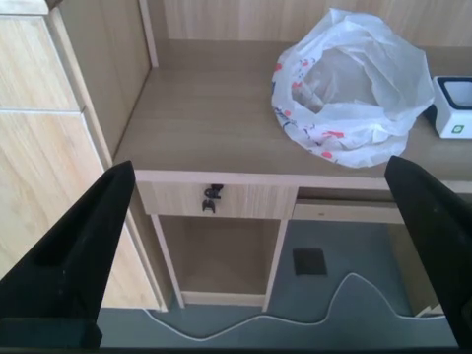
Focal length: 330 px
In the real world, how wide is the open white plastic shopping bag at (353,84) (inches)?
10.5

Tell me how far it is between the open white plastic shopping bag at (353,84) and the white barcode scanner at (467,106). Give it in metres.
0.205

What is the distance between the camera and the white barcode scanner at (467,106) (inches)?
22.6

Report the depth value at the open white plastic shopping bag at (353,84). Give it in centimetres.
67.4

